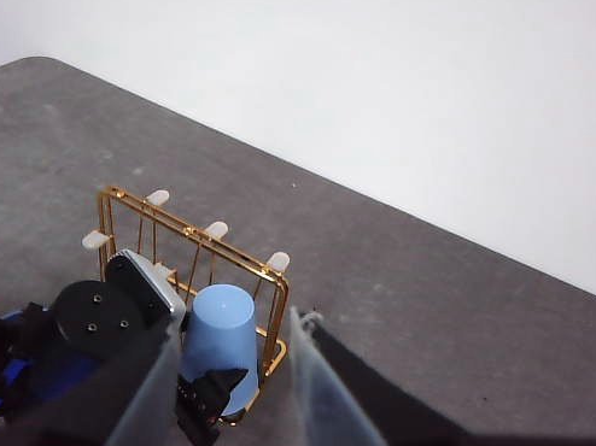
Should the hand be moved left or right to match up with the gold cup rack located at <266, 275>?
right
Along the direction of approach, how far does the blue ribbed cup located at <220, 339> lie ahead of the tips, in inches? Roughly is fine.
8
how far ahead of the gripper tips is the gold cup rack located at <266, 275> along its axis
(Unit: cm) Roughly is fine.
34
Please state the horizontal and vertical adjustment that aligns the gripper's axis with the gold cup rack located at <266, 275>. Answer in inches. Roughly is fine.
right by 1, then down by 6
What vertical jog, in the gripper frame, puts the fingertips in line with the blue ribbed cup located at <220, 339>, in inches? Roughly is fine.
down by 5
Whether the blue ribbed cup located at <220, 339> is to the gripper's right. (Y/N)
N.
